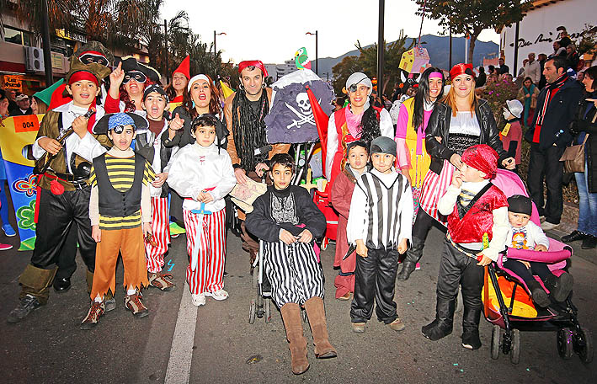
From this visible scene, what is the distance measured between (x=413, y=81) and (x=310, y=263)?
6.23m

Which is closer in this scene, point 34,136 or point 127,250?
point 127,250

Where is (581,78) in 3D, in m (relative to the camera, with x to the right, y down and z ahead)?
(4.60, -1.84, 6.98)

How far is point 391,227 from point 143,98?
3.22 m

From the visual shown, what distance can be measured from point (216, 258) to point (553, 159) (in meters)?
5.44

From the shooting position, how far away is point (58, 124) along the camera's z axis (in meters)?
4.21

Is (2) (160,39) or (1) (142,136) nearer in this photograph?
(1) (142,136)

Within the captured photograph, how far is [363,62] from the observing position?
4791cm

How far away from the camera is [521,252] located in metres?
3.57

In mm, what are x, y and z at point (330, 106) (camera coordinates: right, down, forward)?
(401, -1071, 5391)

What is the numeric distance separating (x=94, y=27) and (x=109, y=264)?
820 inches

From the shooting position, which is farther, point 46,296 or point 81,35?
point 81,35

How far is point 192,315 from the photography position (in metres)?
4.33

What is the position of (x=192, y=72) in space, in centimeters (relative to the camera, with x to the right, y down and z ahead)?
(-893, -1010, 3619)

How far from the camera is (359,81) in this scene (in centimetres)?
465

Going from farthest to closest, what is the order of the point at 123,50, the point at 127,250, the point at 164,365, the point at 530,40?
1. the point at 530,40
2. the point at 123,50
3. the point at 127,250
4. the point at 164,365

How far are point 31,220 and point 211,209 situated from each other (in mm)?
3233

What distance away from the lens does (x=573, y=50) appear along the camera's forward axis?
9414 millimetres

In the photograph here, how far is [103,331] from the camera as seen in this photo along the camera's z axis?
399 centimetres

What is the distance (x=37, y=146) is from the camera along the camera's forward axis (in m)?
4.21

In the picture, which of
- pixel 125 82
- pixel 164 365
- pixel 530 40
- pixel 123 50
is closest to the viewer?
pixel 164 365

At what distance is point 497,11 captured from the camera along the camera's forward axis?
63.4 ft

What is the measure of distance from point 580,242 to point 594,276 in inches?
45.7
